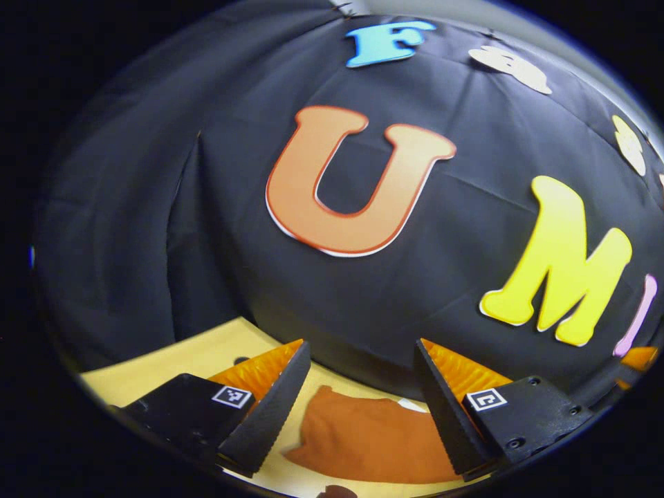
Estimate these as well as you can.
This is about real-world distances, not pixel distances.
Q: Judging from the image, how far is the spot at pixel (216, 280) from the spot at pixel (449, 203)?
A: 56.8 cm
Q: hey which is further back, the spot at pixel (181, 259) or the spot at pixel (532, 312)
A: the spot at pixel (181, 259)
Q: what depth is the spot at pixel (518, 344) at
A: 26.1 cm
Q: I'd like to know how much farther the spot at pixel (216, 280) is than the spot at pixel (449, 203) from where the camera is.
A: 22.4 cm
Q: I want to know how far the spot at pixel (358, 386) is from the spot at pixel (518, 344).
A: 37.4 cm
